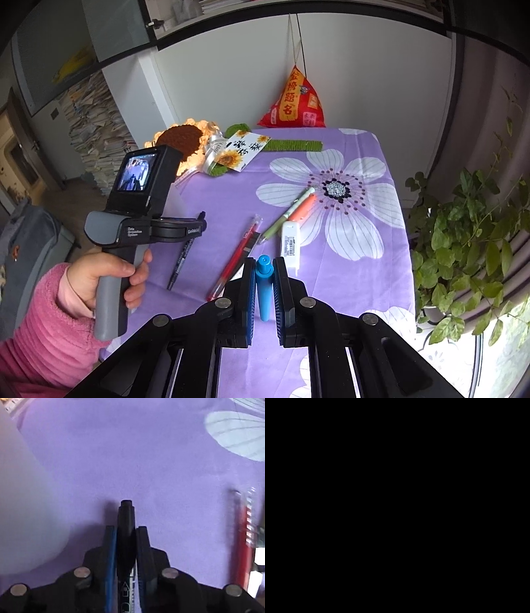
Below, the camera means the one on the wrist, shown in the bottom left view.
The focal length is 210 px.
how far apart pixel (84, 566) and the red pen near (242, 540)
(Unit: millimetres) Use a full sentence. Pixel (84, 566) and the red pen near (242, 540) sit about 108 mm from each other.
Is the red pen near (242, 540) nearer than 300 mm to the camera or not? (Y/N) Y
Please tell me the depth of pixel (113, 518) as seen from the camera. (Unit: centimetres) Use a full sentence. Pixel (113, 518) lies at roughly 13.5 cm from the camera.
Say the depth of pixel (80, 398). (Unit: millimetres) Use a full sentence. Seen from the camera, pixel (80, 398) lies at a depth of 156 mm.
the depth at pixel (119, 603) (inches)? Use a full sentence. The camera sees pixel (119, 603) at a depth of 4.4 in.
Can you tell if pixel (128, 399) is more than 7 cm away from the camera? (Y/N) Y
